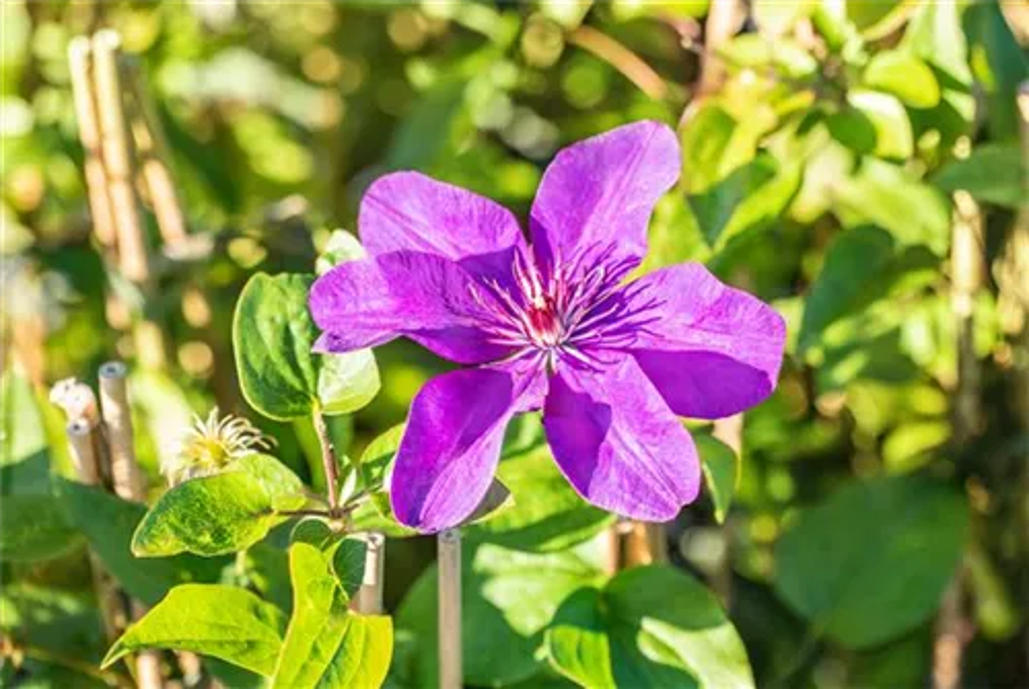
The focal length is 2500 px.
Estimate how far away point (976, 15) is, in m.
0.797
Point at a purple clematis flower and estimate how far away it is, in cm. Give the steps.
Pixel: (550, 332)
Edges: (315, 282), (776, 377)
Apparent size = √((776 - 315)² + (377 - 282)²) = 471 px
True size ≈ 12.4 cm
Distance = focal length × true size / apparent size = 2500 × 12.4 / 471 = 65.8 cm
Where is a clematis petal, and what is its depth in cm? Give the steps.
Pixel: (402, 307)
Edges: (311, 293), (509, 348)
Apparent size = √((509 - 311)² + (348 - 293)²) = 205 px
True size ≈ 5.3 cm
Distance = focal length × true size / apparent size = 2500 × 5.3 / 205 = 64.6 cm
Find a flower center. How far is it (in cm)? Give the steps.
Pixel: (562, 309)
Edges: (484, 313), (649, 305)
Apparent size = √((649 - 484)² + (313 - 305)²) = 165 px
True size ≈ 4.5 cm
Distance = focal length × true size / apparent size = 2500 × 4.5 / 165 = 68.2 cm
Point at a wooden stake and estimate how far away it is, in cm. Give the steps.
Pixel: (118, 159)
Edges: (101, 31), (136, 282)
Apparent size = √((136 - 101)² + (282 - 31)²) = 253 px
True size ≈ 8.8 cm
Distance = focal length × true size / apparent size = 2500 × 8.8 / 253 = 87.0 cm
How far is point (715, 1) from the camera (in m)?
0.819
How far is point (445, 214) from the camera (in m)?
0.673
